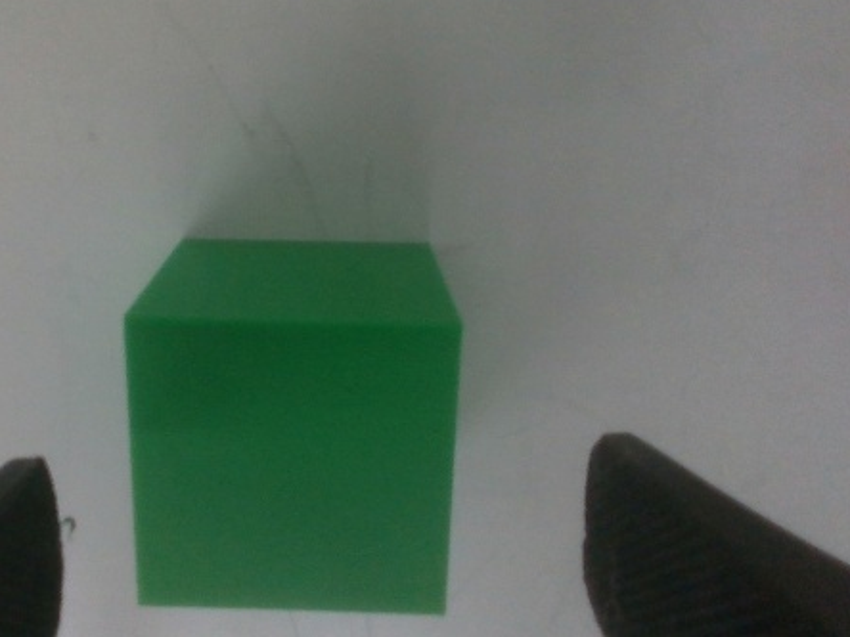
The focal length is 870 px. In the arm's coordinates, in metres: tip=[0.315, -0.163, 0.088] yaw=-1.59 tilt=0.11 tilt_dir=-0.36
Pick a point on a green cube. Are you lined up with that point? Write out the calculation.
Green cube: pixel (293, 423)
Going straight down, the gripper lands at: (327, 489)
Error right in the image ≈ -0.005 m
Error up in the image ≈ 0.011 m
Image right, in the arm's axes = (cos(yaw), sin(yaw)) = (cos(-1.59), sin(-1.59)) = (-0.019, -1.000)
Image up, in the arm's axes = (-sin(yaw), cos(yaw)) = (1.000, -0.019)
Move = error right × image right + error up × image up = -0.005 × (-0.019, -1.000) + 0.011 × (1.000, -0.019) = (0.011, 0.005) m
Target = tip + move = (0.315, -0.163) + (0.011, 0.005) = (0.326, -0.158) m
Length of the move = √(0.011² + 0.005²) = 0.012 m
Lined up (within 0.02 m)? 0.012 < 0.02, so yes
